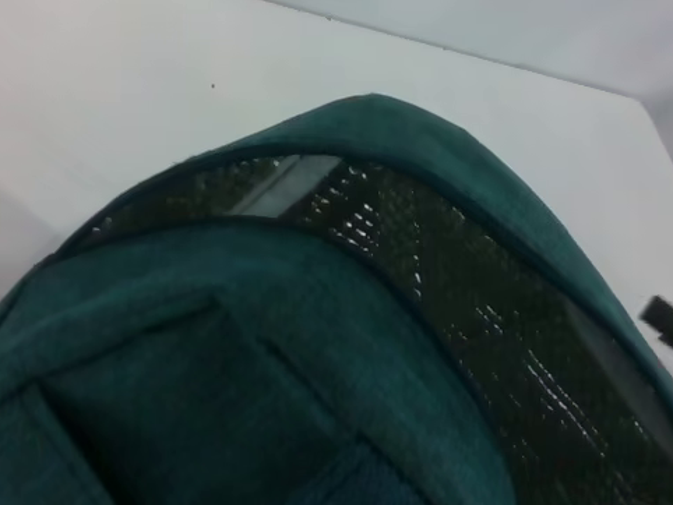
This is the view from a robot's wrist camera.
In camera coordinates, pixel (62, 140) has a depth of 36 centimeters.
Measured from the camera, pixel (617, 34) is 74 centimeters away.
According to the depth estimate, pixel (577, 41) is 73 centimeters from the camera.
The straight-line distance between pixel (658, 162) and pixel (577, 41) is 22 centimeters.
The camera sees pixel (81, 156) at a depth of 36 centimeters.
